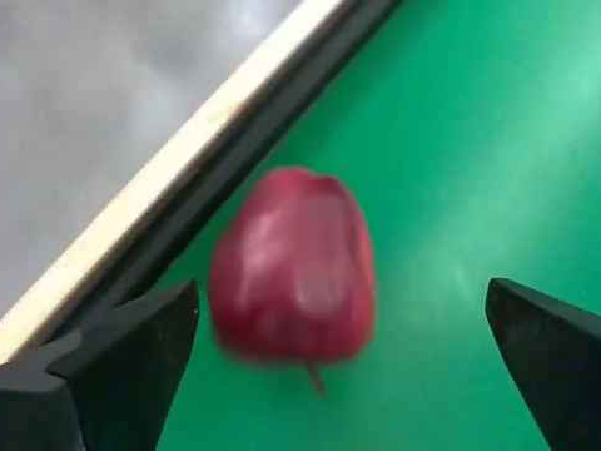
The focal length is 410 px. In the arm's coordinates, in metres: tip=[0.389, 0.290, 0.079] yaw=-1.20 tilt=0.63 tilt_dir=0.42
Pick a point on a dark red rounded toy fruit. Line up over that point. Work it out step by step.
Dark red rounded toy fruit: pixel (292, 281)
Going straight down, the gripper lands at: (345, 307)
Offset right in the image ≈ -0.016 m
Offset up in the image ≈ 0.007 m
Image right, in the arm's axes = (cos(yaw), sin(yaw)) = (cos(-1.20), sin(-1.20)) = (0.362, -0.932)
Image up, in the arm's axes = (-sin(yaw), cos(yaw)) = (0.932, 0.362)
Move = offset right × image right + offset up × image up = -0.016 × (0.362, -0.932) + 0.007 × (0.932, 0.362) = (0.001, 0.017) m
Target = tip + move = (0.389, 0.290) + (0.001, 0.017) = (0.390, 0.307) m
Length of the move = √(0.001² + 0.017²) = 0.017 m
Lined up to begin with (within 0.02 m)? 0.017 < 0.02, so yes
